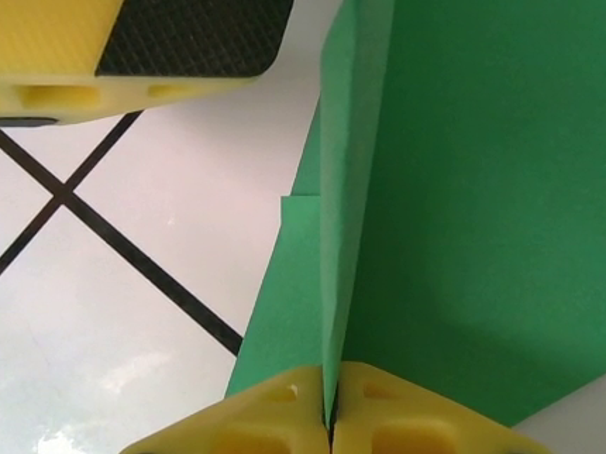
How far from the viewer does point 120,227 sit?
13.9cm

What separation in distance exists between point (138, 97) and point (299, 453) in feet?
0.163

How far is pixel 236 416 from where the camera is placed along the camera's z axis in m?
0.075

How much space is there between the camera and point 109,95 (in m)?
0.073

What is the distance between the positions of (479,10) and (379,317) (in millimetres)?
77

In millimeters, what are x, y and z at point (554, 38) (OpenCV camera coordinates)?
(57, -43, 123)

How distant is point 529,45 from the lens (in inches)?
4.88

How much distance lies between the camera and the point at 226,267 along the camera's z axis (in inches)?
5.09

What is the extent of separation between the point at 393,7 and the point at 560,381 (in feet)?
0.305

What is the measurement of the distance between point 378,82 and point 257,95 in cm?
3.4

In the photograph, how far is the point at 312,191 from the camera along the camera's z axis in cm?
13.0

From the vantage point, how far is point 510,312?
0.108 m

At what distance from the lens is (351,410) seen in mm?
75

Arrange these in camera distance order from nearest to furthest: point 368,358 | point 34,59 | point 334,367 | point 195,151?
1. point 34,59
2. point 334,367
3. point 368,358
4. point 195,151

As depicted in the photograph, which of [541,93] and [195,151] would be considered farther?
[195,151]

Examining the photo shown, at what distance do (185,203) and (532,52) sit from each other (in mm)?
89

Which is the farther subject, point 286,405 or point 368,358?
point 368,358

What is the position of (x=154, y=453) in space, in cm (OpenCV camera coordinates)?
(-1.7, 2.7, 6.7)

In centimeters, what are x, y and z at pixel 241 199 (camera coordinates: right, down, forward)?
(-1.5, -0.7, 13.4)

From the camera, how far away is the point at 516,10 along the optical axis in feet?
0.418

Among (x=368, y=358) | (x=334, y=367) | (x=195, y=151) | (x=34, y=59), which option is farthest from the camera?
(x=195, y=151)

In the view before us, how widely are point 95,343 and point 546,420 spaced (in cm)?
9.8

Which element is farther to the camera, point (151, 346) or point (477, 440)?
point (151, 346)
